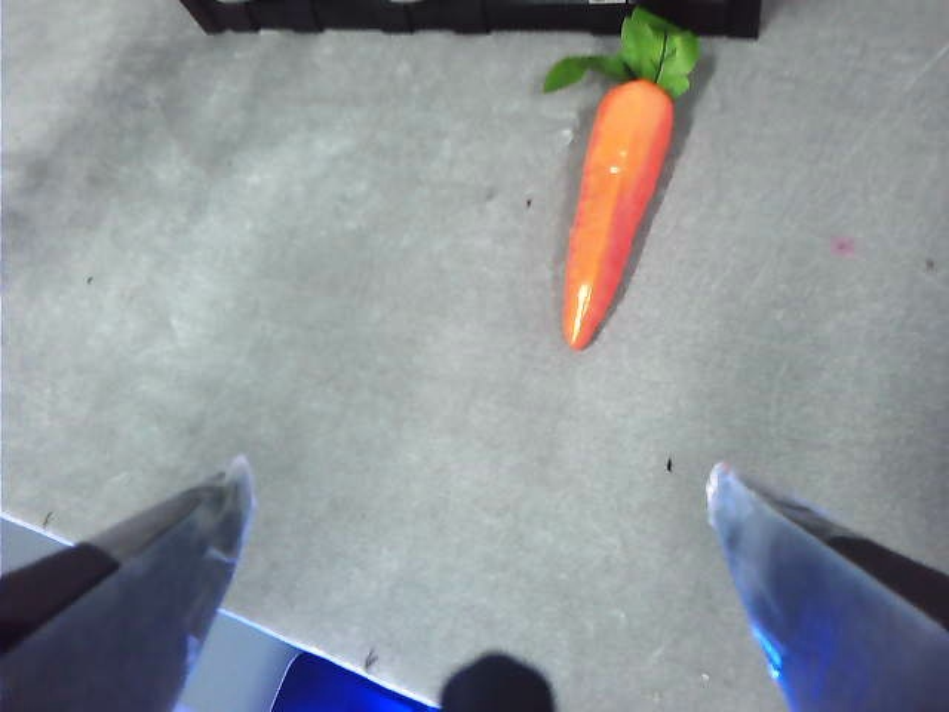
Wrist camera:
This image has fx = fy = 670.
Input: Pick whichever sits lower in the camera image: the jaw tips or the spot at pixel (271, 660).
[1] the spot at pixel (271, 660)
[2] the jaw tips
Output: 1
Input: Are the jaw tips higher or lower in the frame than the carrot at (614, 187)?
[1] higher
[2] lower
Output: 2
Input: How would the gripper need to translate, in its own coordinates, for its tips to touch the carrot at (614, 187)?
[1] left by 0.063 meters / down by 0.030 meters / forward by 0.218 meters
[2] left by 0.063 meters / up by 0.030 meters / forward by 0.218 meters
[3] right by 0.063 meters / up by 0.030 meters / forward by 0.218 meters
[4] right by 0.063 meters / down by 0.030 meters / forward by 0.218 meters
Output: 3
